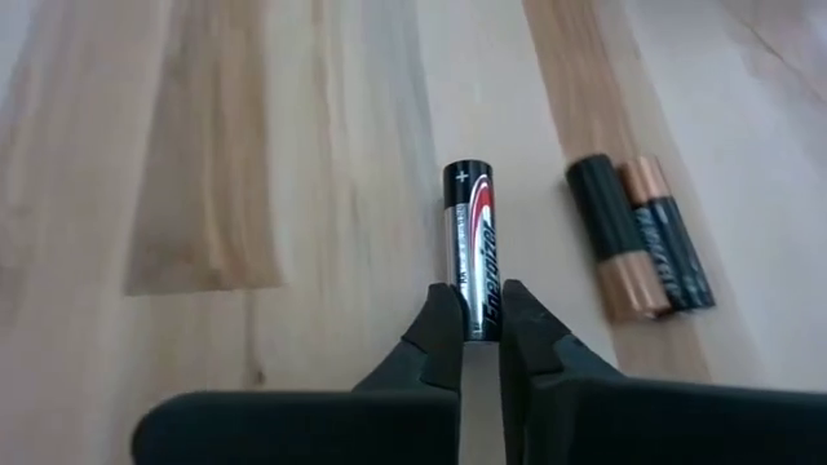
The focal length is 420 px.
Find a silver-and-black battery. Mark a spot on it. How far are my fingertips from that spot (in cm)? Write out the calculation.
Where the fingertips would meet: at (460, 306), depth ≈ 10.9 cm
Silver-and-black battery: at (472, 246), depth ≈ 10.7 cm
Ahead = object depth - fingertip depth = 10.7 - 10.9 = -0.2 cm
Right of the fingertips ≈ 0.3 cm
Down from the fingertips ≈ -1.6 cm
Distance = √(ahead² + right² + down²) = √((-0.2)² + 0.3² + (-1.6)²) = 1.6 cm
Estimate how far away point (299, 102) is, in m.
0.137
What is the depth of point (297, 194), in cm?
12.4
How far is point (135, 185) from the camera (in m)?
0.119
